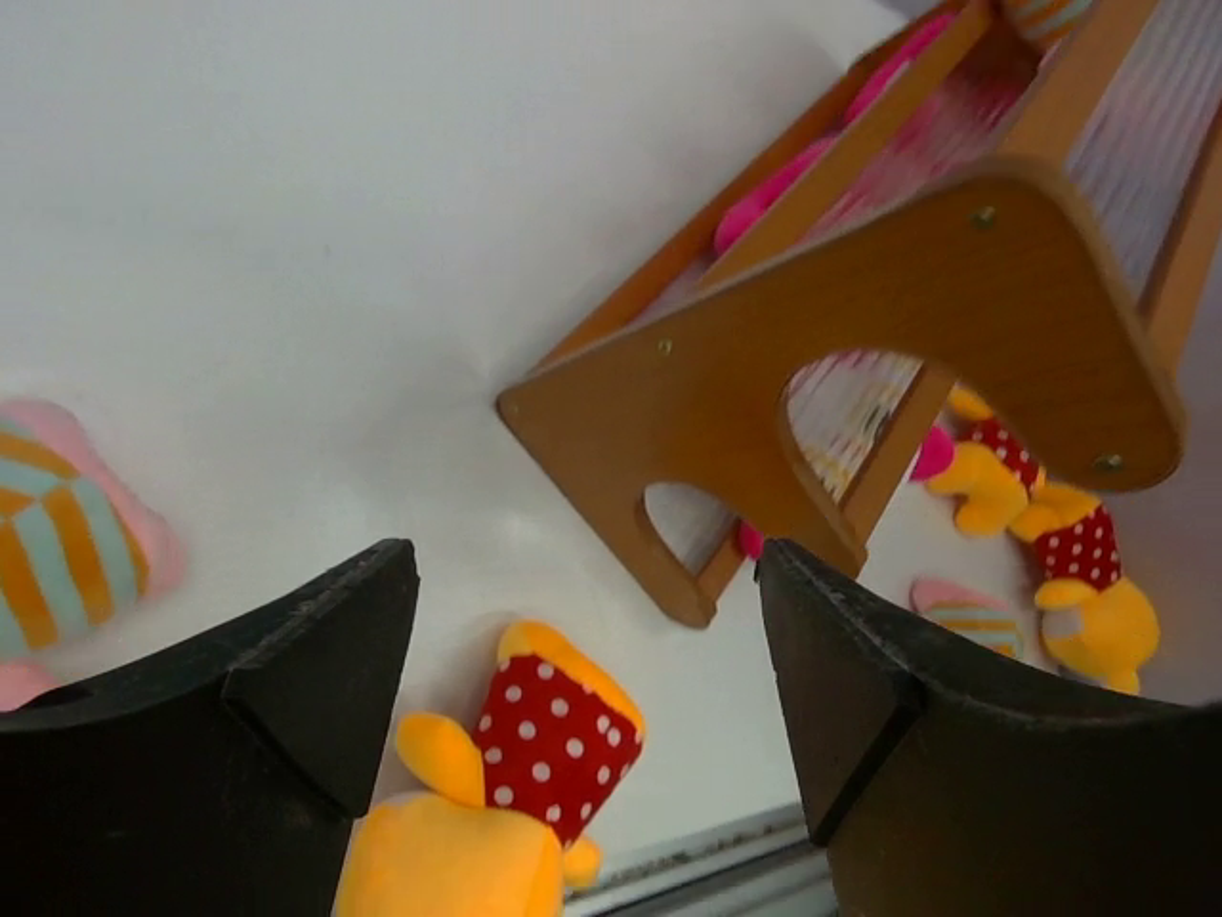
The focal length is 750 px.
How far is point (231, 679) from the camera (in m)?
0.080
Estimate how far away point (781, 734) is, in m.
0.523
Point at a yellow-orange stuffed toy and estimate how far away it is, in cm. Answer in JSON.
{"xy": [485, 845], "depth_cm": 32.0}
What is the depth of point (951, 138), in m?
0.554
